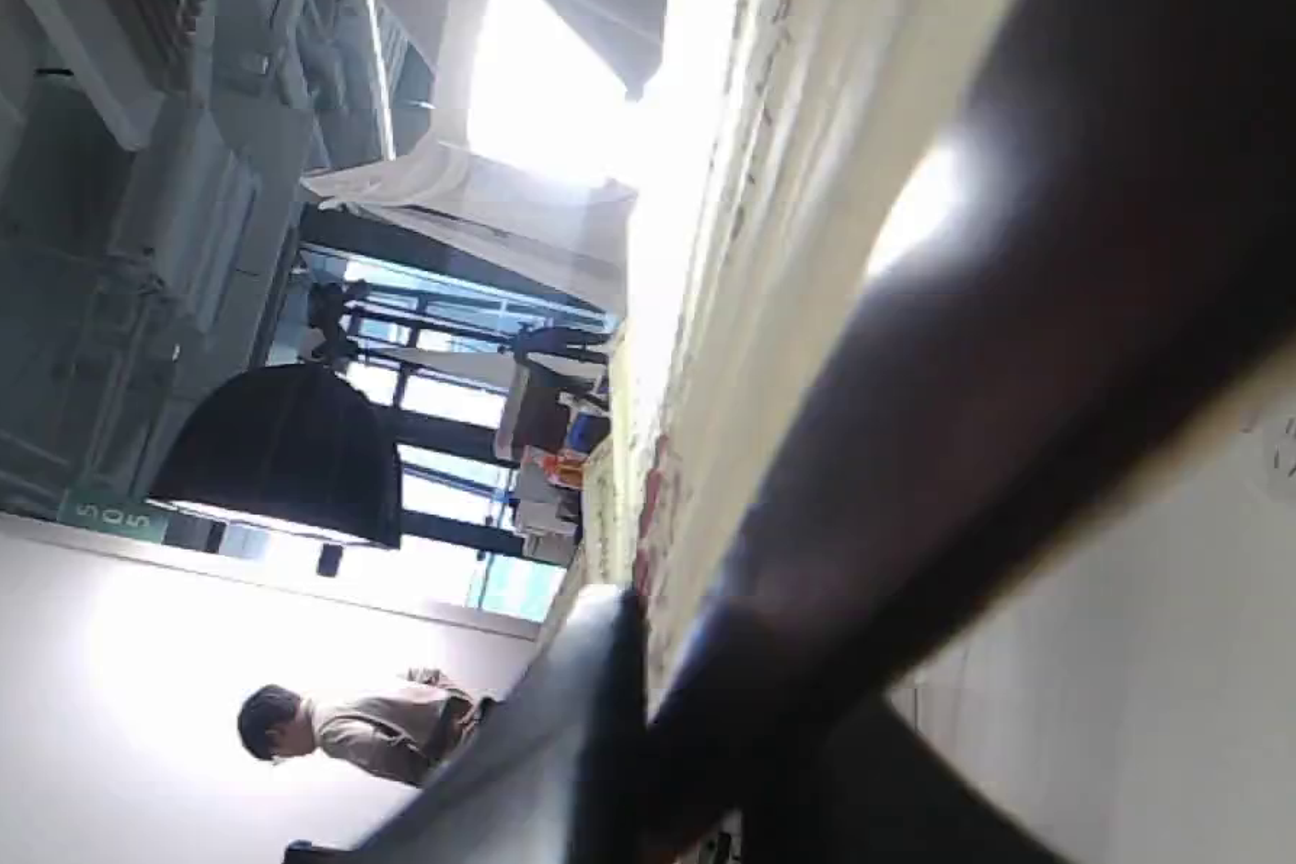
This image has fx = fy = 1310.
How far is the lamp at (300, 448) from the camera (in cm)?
371.8
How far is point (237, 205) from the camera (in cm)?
568.4
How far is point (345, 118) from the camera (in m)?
5.405
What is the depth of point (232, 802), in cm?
367.8
